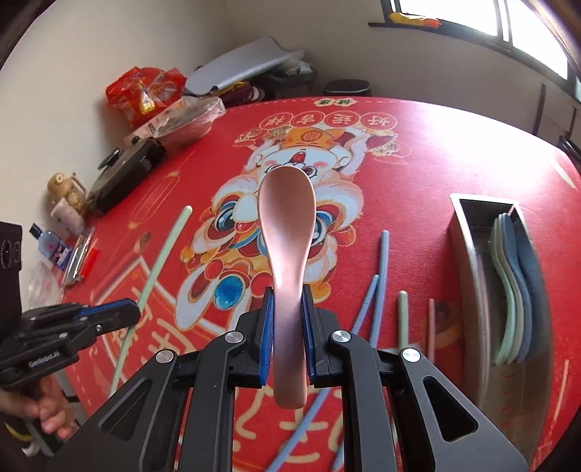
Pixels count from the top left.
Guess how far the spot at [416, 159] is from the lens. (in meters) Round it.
Around 0.27 m
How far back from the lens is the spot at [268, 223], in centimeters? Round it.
Around 14 cm
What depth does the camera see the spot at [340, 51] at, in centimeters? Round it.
Around 81 cm
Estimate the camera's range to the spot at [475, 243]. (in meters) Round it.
Around 0.18 m
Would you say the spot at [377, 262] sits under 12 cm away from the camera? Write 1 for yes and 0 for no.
0
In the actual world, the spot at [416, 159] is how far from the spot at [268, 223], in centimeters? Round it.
Around 26 cm
